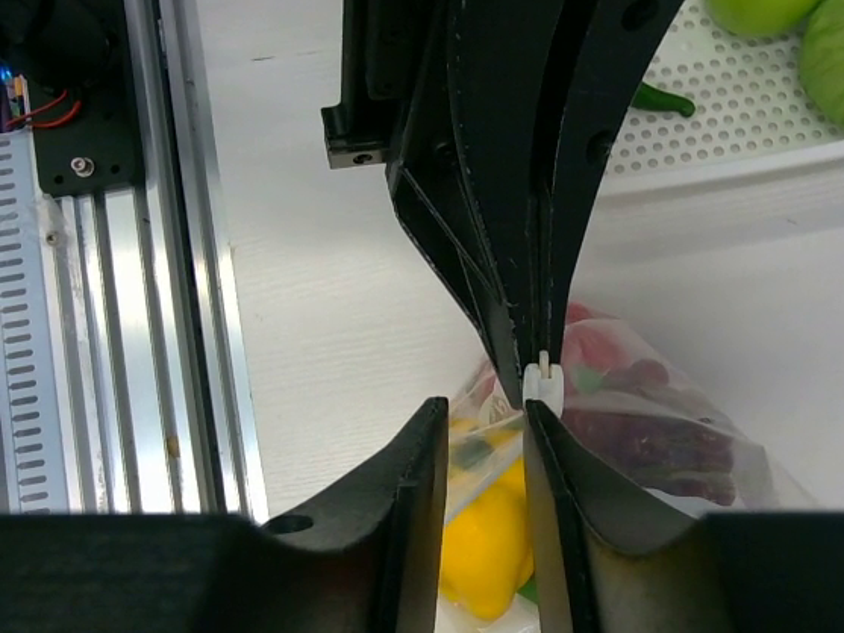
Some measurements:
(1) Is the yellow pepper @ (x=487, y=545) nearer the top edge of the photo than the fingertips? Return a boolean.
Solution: False
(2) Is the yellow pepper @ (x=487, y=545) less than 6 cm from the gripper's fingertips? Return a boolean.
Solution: False
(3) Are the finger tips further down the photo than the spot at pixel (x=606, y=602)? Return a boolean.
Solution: False
